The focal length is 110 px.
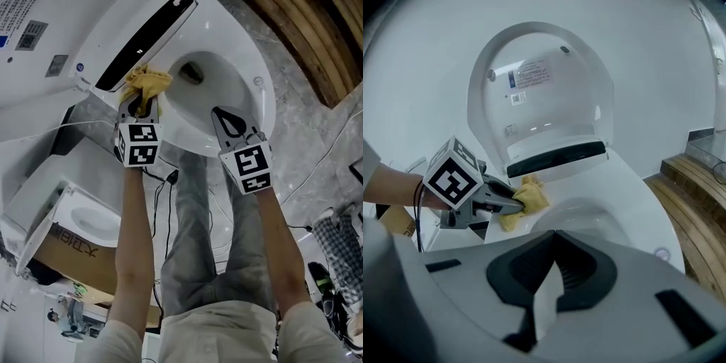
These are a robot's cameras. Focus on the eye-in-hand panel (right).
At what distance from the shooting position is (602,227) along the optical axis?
298 millimetres

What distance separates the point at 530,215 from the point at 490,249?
191mm

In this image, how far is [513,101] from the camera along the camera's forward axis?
0.952ft

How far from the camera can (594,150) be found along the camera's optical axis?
0.863 feet

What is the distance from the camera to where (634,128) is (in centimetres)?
41.1

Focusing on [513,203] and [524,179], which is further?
[524,179]

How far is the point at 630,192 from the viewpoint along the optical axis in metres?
0.183

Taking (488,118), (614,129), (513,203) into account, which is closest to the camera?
(513,203)

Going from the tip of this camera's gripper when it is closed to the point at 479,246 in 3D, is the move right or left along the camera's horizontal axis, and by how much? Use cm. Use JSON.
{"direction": "left", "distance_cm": 5.4}

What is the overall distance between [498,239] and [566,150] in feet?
0.908

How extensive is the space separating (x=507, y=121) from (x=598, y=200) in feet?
1.163

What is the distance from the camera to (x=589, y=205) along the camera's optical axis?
0.792ft

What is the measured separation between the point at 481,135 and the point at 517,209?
258 millimetres

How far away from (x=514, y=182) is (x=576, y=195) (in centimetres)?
17.7

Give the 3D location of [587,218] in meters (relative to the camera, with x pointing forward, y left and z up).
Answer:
(0.332, -0.143, -0.127)

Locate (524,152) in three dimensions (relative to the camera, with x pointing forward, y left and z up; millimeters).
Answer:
(353, 69, 99)

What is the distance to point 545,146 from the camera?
317mm

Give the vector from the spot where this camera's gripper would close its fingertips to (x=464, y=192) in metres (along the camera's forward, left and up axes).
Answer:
(0.024, 0.116, 0.035)

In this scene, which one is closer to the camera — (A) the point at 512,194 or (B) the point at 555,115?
(A) the point at 512,194

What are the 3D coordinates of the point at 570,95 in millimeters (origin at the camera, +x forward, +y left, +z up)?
(269, -75, 268)

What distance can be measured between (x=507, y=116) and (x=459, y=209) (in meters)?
0.305

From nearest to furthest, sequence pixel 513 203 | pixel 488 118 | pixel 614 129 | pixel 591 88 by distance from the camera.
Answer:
1. pixel 513 203
2. pixel 591 88
3. pixel 488 118
4. pixel 614 129

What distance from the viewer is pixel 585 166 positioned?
265mm

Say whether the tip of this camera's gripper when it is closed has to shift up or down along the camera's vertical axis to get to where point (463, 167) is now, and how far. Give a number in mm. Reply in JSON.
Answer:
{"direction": "up", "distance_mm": 68}

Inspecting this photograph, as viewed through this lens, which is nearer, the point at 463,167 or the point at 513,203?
the point at 463,167

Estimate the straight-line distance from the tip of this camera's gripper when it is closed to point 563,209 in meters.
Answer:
0.169

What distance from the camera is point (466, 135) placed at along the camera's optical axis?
0.429m
